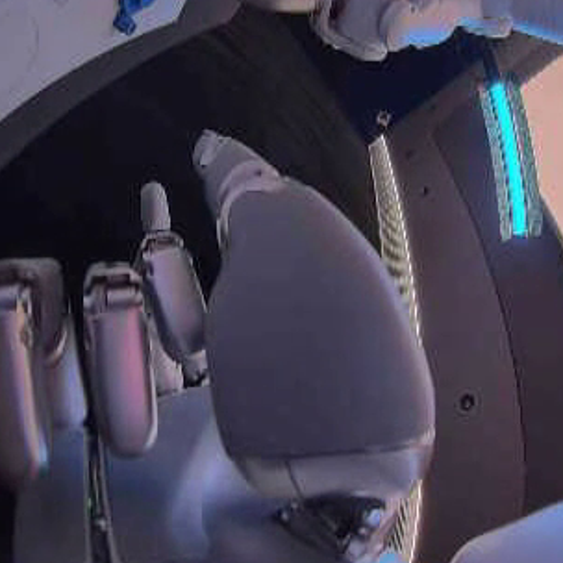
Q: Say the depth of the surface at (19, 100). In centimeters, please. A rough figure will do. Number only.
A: 11
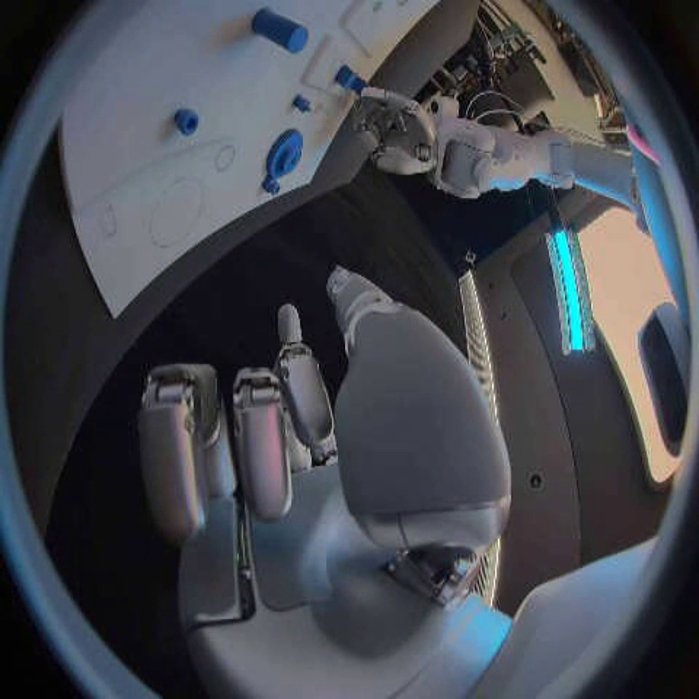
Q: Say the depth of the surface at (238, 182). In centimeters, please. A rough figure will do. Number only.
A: 18
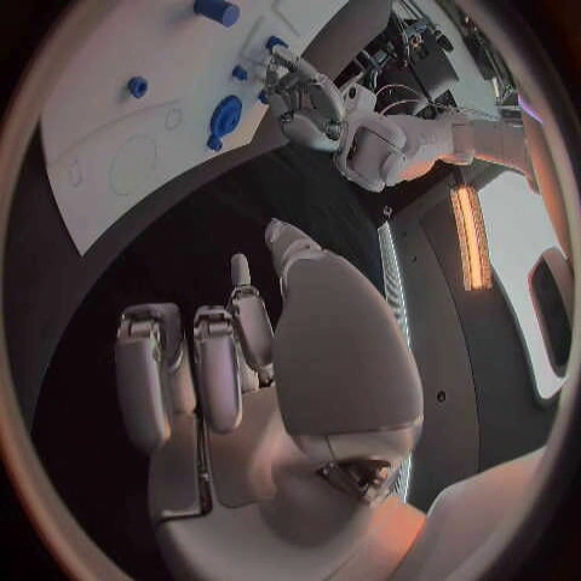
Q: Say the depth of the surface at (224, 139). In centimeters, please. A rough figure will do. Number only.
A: 25
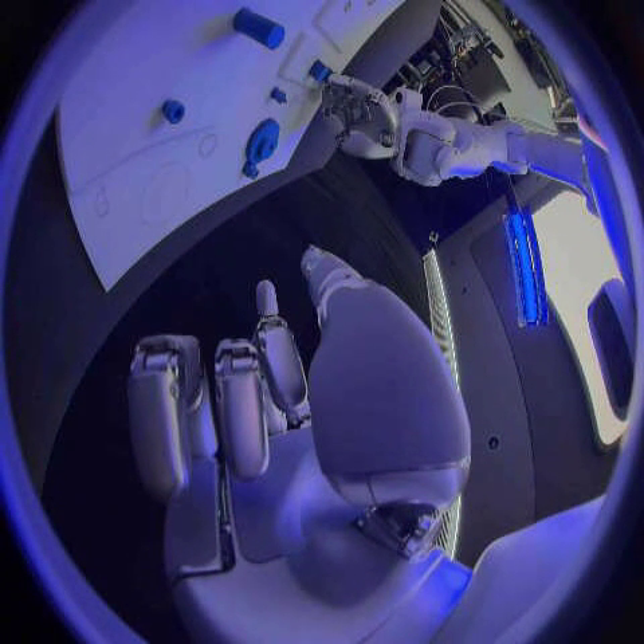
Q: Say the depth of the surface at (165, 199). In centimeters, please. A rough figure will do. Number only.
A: 13
